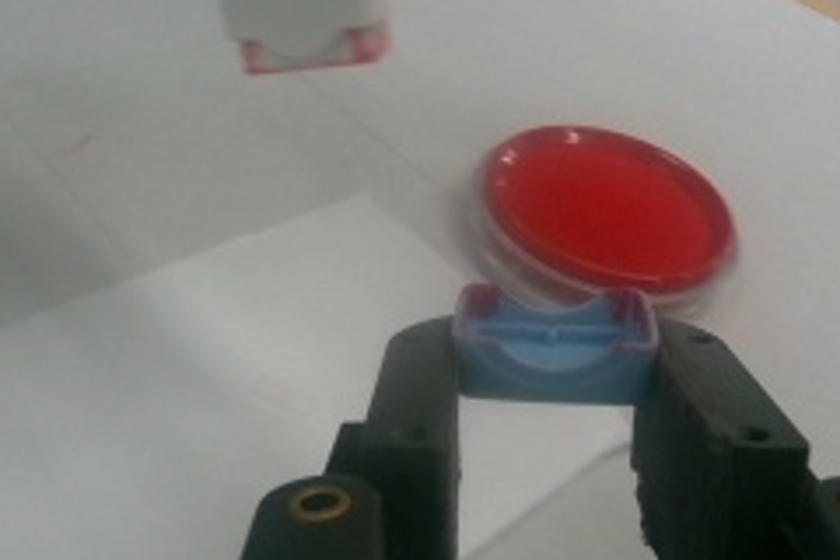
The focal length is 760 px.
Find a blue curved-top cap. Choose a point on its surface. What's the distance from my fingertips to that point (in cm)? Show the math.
Where the fingertips would meet: pixel (542, 383), depth ≈ 11.2 cm
Blue curved-top cap: pixel (572, 355), depth ≈ 8.5 cm
Ahead = object depth - fingertip depth = 8.5 - 11.2 = -2.7 cm
Right of the fingertips ≈ 0.1 cm
Down from the fingertips ≈ -0.5 cm
Total distance = √(ahead² + right² + down²) = √((-2.7)² + 0.1² + (-0.5)²) = 2.7 cm
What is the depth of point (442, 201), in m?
0.232
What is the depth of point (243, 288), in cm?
19.1
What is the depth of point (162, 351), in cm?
17.3
